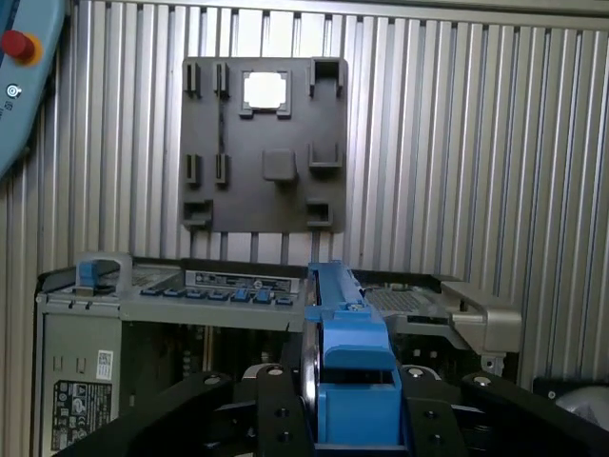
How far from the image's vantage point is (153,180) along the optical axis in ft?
1.561

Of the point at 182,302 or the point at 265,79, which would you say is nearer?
the point at 182,302

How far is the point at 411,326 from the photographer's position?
12.93 inches

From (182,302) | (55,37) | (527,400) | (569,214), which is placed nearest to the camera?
(527,400)

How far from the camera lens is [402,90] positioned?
473 mm

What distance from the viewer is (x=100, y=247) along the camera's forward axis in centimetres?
47.9

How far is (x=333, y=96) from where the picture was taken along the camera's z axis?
465 mm

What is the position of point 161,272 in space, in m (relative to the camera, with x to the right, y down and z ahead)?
(-0.169, 0.049, 0.434)

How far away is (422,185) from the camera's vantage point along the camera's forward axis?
47.7cm

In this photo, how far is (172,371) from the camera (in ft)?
1.481

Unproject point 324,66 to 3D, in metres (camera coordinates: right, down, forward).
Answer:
(0.021, -0.198, 0.446)

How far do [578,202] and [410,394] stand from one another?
51.2 cm

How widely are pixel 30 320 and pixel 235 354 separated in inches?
10.89

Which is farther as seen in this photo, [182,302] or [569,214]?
[569,214]

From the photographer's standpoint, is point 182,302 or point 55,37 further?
point 55,37

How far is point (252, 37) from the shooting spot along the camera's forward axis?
0.468m

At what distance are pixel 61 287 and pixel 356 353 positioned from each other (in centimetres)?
33.3

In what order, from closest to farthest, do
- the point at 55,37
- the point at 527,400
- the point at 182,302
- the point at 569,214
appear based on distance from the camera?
the point at 527,400 < the point at 182,302 < the point at 55,37 < the point at 569,214

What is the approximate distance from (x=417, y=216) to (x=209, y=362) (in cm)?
31.9

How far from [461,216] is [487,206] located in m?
0.039

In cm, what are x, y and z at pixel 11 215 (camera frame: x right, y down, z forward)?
(-38.1, -1.9, 47.8)

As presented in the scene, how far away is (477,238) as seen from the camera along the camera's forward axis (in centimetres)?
48.0

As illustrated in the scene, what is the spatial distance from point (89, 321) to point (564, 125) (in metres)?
0.582
